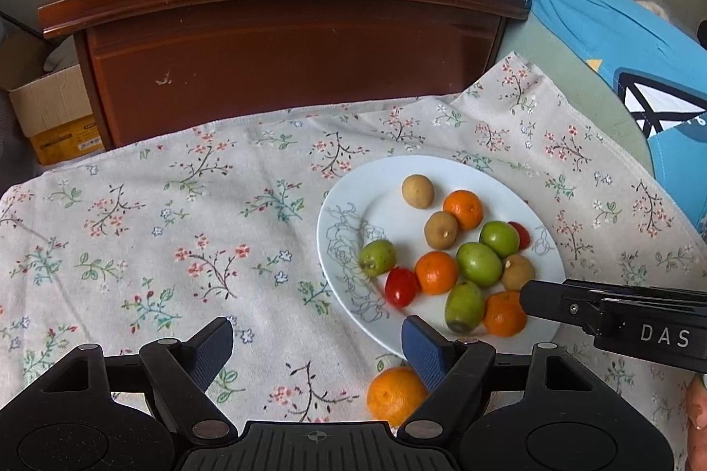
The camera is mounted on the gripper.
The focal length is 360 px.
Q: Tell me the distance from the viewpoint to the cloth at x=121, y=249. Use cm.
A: I'd estimate 24.8 centimeters.
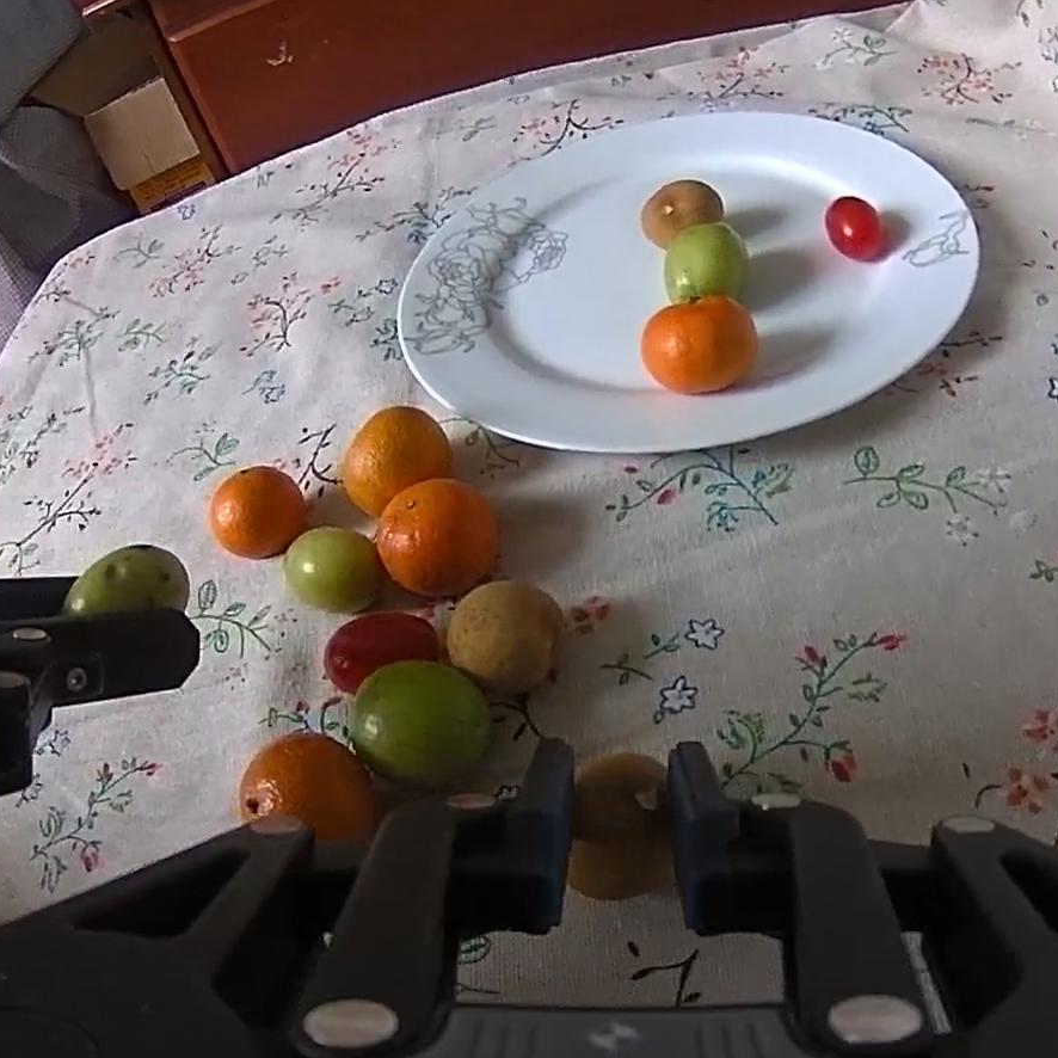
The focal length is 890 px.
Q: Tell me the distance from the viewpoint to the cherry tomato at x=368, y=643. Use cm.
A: I'd estimate 21.7 centimeters.
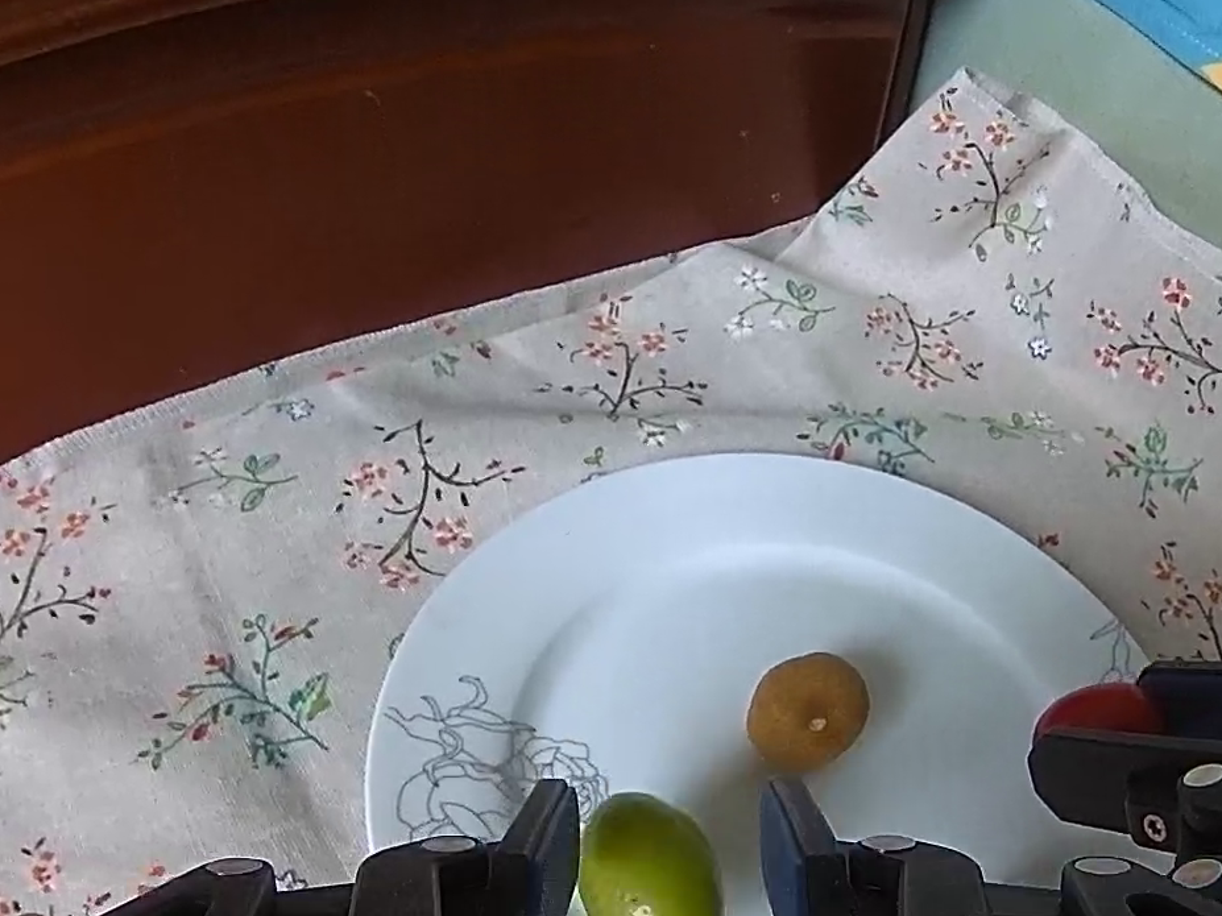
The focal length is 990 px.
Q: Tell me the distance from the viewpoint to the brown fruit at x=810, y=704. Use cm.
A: I'd estimate 21.8 centimeters.
